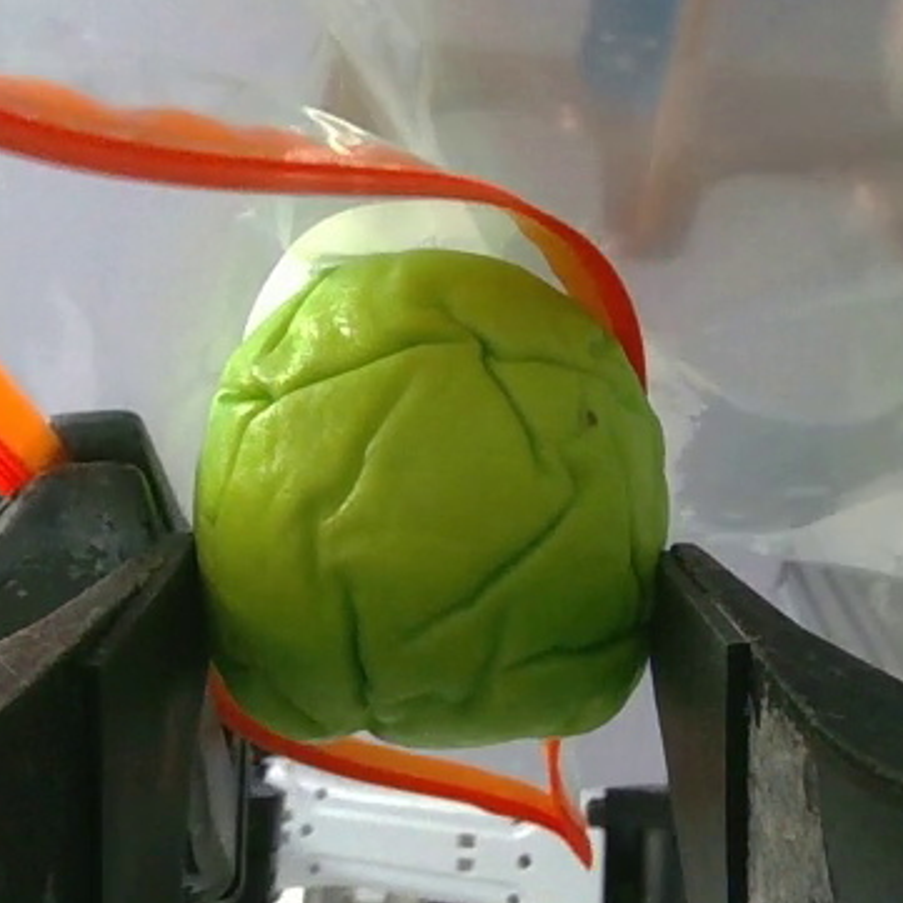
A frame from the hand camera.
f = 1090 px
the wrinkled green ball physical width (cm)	5.6
